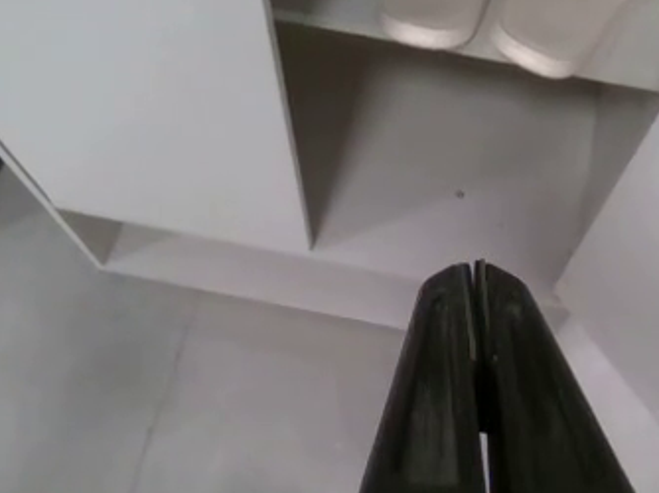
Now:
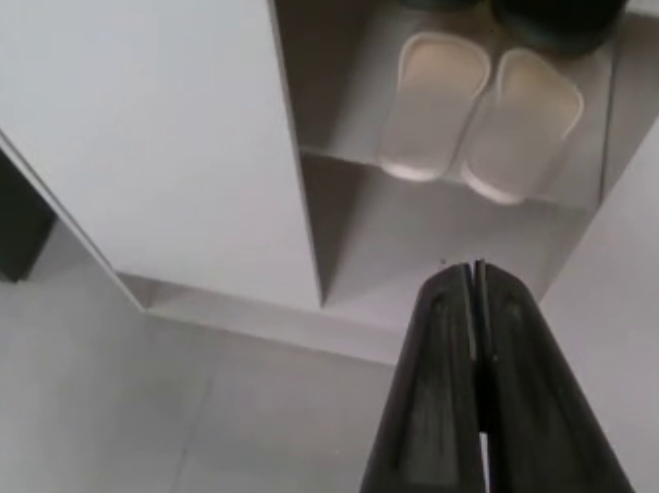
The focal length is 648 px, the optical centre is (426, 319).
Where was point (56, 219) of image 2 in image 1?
out of view
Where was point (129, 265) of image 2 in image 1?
[74, 200]
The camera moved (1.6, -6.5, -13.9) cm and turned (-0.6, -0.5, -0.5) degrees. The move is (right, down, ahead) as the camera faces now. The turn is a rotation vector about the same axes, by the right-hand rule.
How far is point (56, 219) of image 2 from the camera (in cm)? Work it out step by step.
Match in image 1: out of view, so can't triangulate
Depth by eye ≈ 102.2 cm
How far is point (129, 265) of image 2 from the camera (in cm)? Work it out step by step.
Match in image 1: (74, 200)
Lens distortion: small
Corrected for the turn = (74, 200) rotated by (0.6, 0.5, 0.5) degrees = (82, 191)
Parallax in y = 191 − 265 = -74 px
Pixels from centre = 191 − 319 = -128 px
Depth = (focal length × move down − pixels from centre × move ahead) / parallax = (648 × (-6.5) − (-128) × (-13.9)) / (-74) = (-4212 − 1779.2) / (-74) = -5991.2 / (-74) = 81.0 cm
